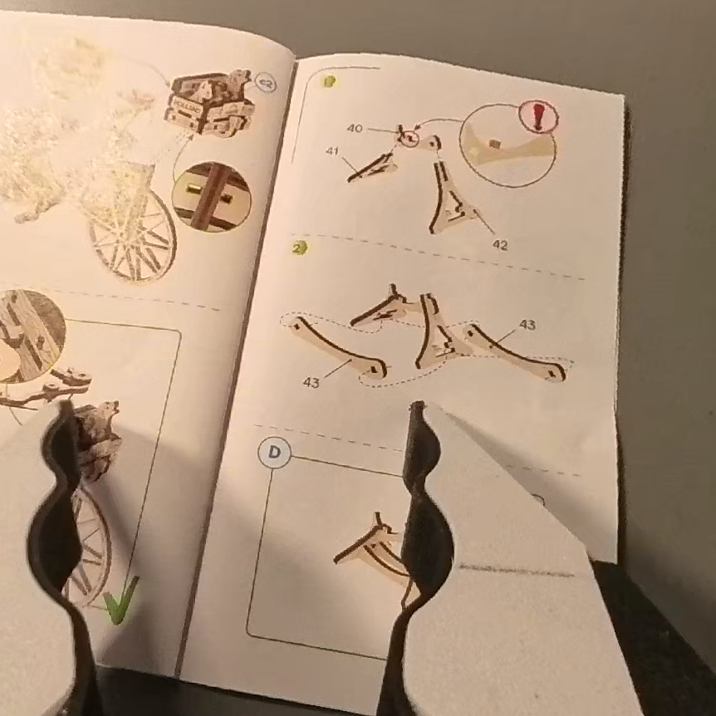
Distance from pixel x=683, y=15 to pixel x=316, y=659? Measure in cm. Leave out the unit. 20.3
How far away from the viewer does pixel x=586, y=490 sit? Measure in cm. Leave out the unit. 15.6
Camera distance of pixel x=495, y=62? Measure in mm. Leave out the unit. 209
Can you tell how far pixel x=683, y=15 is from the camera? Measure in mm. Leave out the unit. 224
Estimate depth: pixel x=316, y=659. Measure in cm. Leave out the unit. 13.0
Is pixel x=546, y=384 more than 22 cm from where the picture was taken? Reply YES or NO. NO
